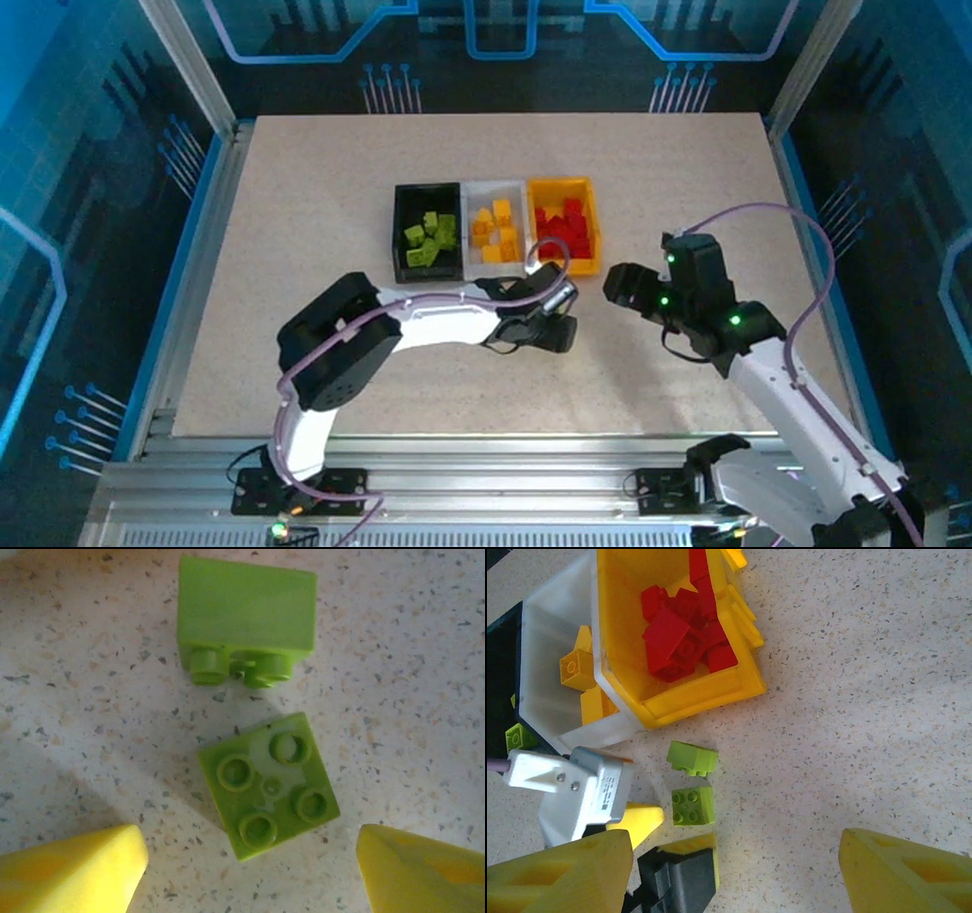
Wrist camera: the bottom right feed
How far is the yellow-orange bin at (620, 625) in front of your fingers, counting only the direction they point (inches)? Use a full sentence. The approach-axis offset between the TCP and the yellow-orange bin at (620, 625) is 8.3 in.
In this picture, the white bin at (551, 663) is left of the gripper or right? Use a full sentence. In this image, the white bin at (551, 663) sits on the gripper's left.
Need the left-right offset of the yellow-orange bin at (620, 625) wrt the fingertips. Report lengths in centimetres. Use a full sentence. Lining my fingers up with the yellow-orange bin at (620, 625) takes a sideways move of 10.2 cm to the left.
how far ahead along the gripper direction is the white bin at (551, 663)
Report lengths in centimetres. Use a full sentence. Measured along the approach axis, the fingertips are short of the white bin at (551, 663) by 26.3 cm.
